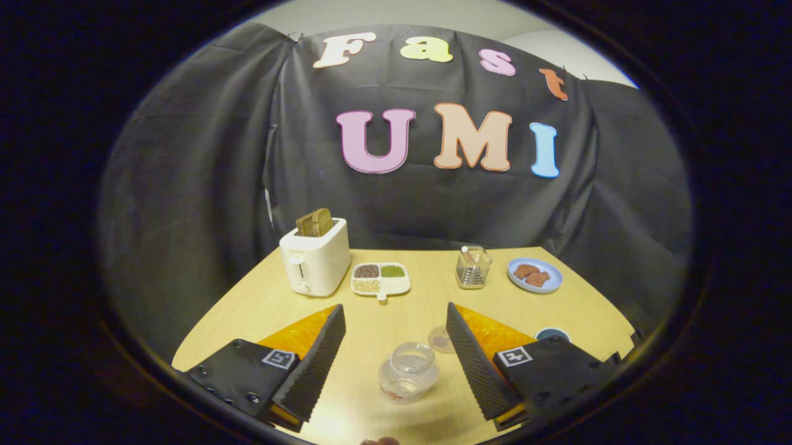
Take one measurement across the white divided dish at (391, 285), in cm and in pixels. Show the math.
Physical span: about 16.1 cm
Edge pixels: (350, 281), (409, 281)
Span in the image = 409 - 350 = 59 px
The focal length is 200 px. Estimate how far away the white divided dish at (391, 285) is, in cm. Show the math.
Depth = focal length * physical span / span in the image = 200 * 16.1 / 59 = 54.6 cm
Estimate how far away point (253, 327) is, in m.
0.31
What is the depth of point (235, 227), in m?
0.54
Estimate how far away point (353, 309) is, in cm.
42.8
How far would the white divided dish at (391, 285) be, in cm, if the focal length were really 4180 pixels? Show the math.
Depth = focal length * physical span / span in the image = 4180 * 16.1 / 59 = 1140.6 cm
